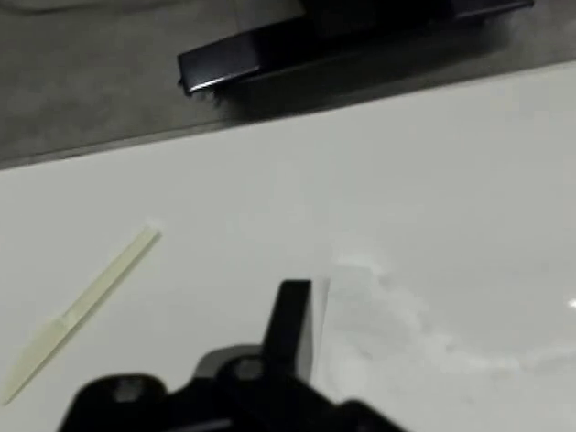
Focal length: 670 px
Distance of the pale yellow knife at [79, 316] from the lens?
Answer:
Approximately 17.3 inches
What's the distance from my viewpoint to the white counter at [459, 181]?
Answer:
Approximately 15.4 inches
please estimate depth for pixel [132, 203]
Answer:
Approximately 17.2 inches
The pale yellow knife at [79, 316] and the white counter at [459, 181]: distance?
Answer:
Approximately 9.9 inches
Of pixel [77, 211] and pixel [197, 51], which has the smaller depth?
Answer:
Pixel [77, 211]
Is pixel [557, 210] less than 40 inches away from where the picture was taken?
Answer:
Yes
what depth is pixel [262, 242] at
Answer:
Approximately 16.4 inches
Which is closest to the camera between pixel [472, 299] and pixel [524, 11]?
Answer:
Pixel [472, 299]
